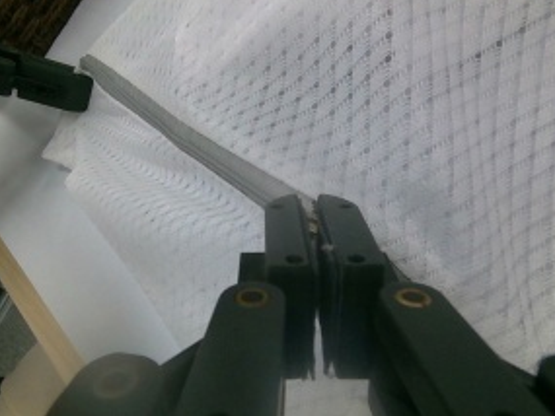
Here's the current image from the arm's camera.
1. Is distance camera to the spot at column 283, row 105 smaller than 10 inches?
yes
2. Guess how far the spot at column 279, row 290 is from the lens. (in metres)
Roughly 0.073 metres from the viewpoint.
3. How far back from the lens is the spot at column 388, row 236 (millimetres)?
Estimated at 149 millimetres.
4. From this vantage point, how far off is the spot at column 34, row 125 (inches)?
The spot at column 34, row 125 sits about 12.3 inches away.
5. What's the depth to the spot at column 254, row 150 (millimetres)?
That's 185 millimetres.
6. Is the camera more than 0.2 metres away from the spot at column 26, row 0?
yes
